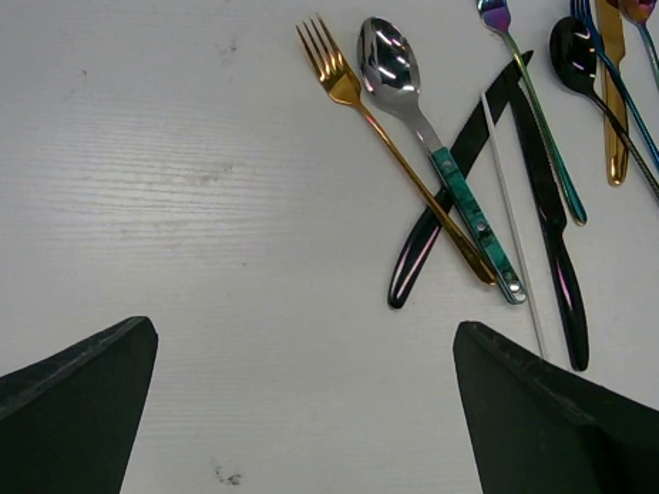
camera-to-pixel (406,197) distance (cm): 37
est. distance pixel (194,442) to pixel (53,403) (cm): 25
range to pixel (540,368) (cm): 11
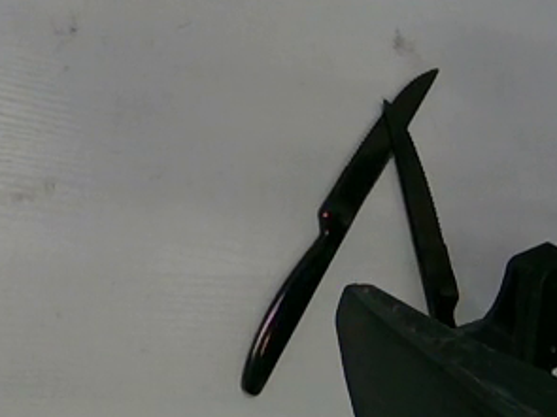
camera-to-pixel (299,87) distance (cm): 41
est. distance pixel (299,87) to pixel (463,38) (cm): 12
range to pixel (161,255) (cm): 36
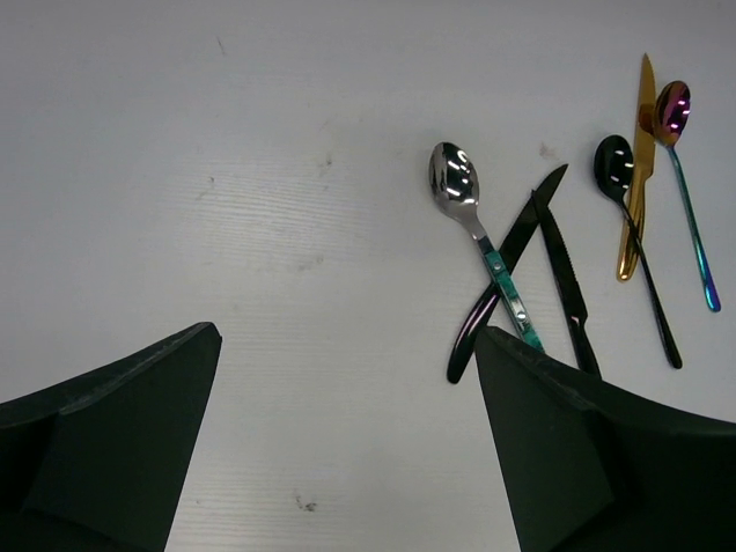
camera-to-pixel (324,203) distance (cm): 37
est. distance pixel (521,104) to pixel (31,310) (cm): 43
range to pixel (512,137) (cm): 40
